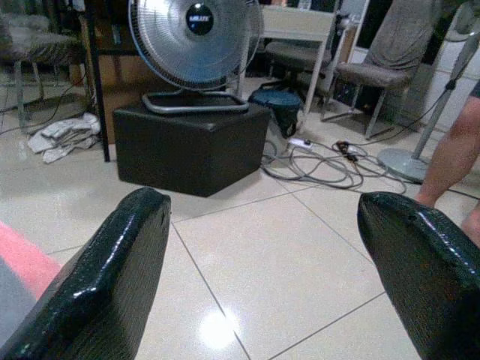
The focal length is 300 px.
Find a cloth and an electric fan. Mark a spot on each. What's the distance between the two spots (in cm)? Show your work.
Cloth: pixel (65, 135), depth ≈ 124.3 cm
Electric fan: pixel (197, 44), depth ≈ 98.5 cm
Gap in the image plane ≈ 63.7 cm
Depth gap = 124.3 - 98.5 = 25.8 cm
Total distance = √(gap in the image plane² + depth gap²) = √(63.7² + 25.8²) = 68.7 cm
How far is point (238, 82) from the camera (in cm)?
123.6
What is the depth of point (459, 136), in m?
0.97
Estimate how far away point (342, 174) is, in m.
1.38
